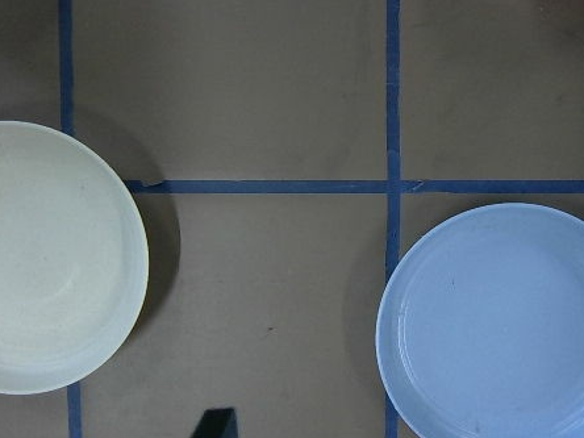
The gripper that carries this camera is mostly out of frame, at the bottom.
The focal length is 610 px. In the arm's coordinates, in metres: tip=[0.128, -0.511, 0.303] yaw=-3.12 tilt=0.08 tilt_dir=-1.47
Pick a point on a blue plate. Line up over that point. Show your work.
Blue plate: pixel (511, 333)
Where the gripper would land: (395, 273)
Offset right in the picture ≈ 0.089 m
Offset up in the picture ≈ -0.051 m
Picture right, in the arm's axes = (cos(yaw), sin(yaw)) = (cos(-3.12), sin(-3.12)) = (-1.000, -0.022)
Picture up, in the arm's axes = (-sin(yaw), cos(yaw)) = (0.022, -1.000)
Move = offset right * picture right + offset up * picture up = 0.089 * (-1.000, -0.022) + (-0.051) * (0.022, -1.000) = (-0.090, 0.049) m
New position = tip + move = (0.128, -0.511) + (-0.090, 0.049) = (0.038, -0.462) m
Length of the move = sqrt((-0.090)^2 + 0.049^2) = 0.102 m
Already lined up (within 0.02 m)? 0.102 >= 0.02, so no
